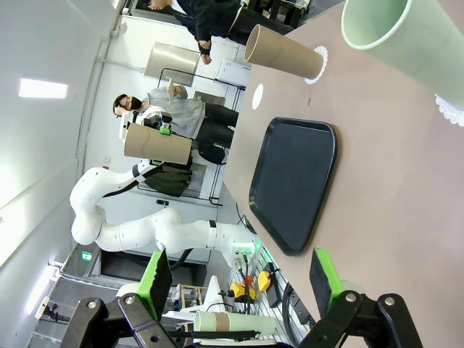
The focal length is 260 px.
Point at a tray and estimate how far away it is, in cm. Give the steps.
Position in the image: (295, 182)
Edges: (274, 240), (308, 120)
Size in the image = sqrt((308 - 274)**2 + (240 - 120)**2) = 125 px
Physical size ~ 26.5 cm
Depth = focal length * physical size / size in the image = 260 * 26.5 / 125 = 55.1 cm
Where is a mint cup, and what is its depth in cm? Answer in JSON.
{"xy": [406, 43], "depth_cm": 13.8}
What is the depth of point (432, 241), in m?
0.223
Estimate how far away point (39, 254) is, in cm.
276.2
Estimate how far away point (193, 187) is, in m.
4.636
